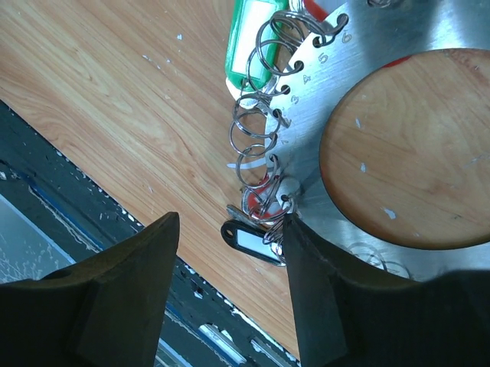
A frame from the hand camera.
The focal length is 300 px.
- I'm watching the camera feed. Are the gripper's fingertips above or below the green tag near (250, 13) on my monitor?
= below
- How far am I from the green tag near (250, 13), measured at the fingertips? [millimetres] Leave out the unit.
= 94
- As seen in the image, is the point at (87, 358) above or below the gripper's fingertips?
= below
